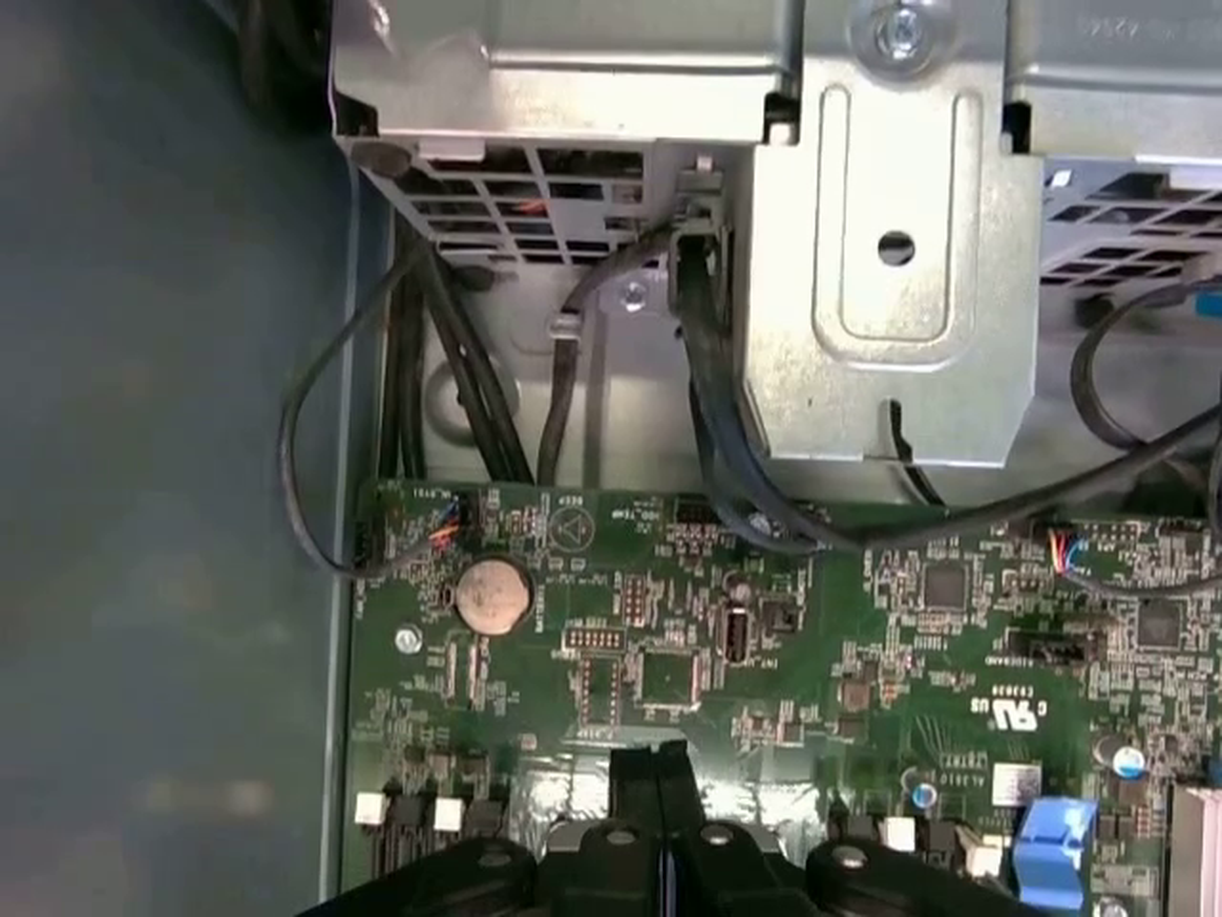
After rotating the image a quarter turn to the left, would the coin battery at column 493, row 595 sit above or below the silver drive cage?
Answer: below
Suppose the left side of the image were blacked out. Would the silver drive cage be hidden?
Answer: no
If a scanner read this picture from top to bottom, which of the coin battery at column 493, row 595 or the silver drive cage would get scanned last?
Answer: the coin battery
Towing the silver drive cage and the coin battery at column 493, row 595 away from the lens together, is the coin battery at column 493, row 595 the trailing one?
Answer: no
